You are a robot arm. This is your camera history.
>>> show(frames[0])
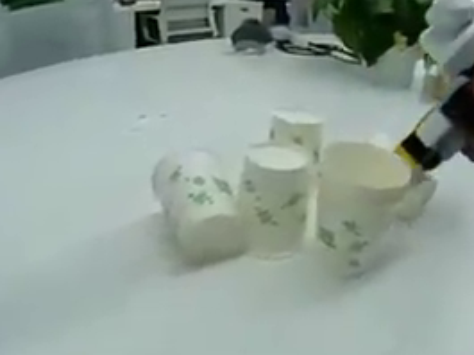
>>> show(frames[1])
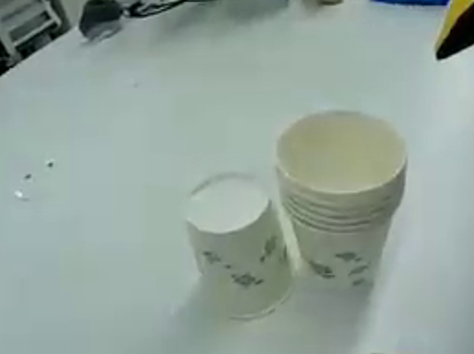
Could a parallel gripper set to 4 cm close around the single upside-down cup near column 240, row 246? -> No.
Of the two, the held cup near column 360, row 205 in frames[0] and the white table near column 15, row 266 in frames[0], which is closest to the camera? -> Of the held cup near column 360, row 205 in frames[0] and the white table near column 15, row 266 in frames[0], nearest the camera position is the held cup.
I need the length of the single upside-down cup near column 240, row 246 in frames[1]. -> The estimated length of the single upside-down cup near column 240, row 246 in frames[1] is 10.1 cm.
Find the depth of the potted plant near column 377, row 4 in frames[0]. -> In camera coordinates, the potted plant near column 377, row 4 in frames[0] has a depth of 68.2 cm.
